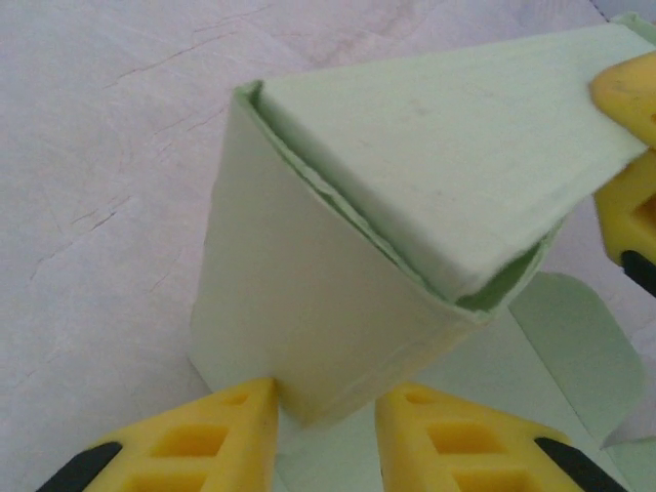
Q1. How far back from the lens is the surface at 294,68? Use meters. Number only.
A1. 0.201

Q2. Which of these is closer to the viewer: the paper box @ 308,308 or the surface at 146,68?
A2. paper box @ 308,308

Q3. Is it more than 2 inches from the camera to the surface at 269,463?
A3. Yes.

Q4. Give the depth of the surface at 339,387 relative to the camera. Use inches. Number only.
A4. 2.7

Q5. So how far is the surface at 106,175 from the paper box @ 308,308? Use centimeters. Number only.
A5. 11.0

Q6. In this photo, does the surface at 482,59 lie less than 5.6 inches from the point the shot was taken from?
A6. Yes.

